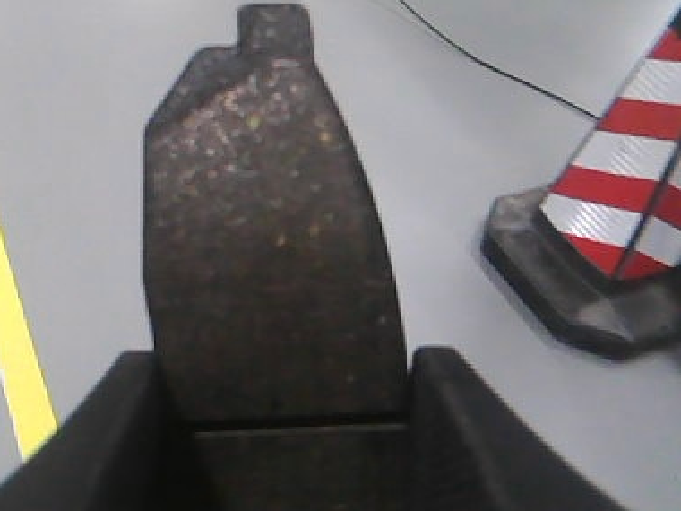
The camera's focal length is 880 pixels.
camera-to-point at (656, 228) distance:
1.48 m
the point at (474, 160) camera depth:
1.88 m
est. distance the point at (560, 375) to the point at (474, 160):
0.55 m
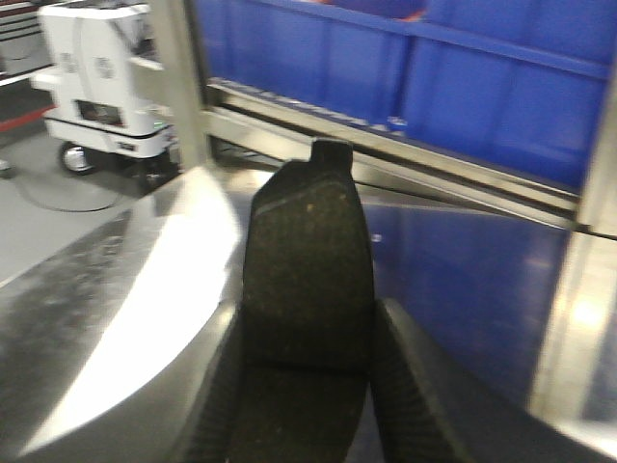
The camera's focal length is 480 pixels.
camera-to-point at (593, 416) distance:
0.37 m
the point at (39, 237) camera depth:
2.15 m
est. distance the point at (97, 109) to the point at (604, 349):
2.32 m
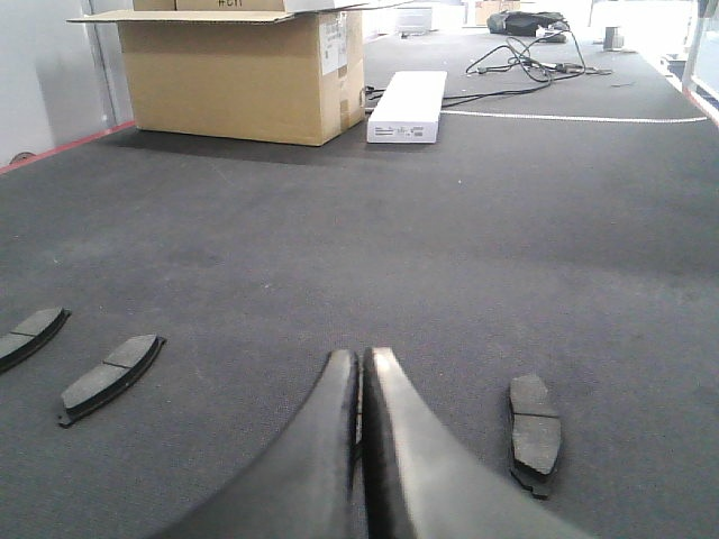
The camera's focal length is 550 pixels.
camera-to-point at (223, 94) distance:
1.13 m
the point at (281, 61) camera depth:
1.05 m
est. distance the point at (82, 69) to the point at (138, 234):
0.70 m
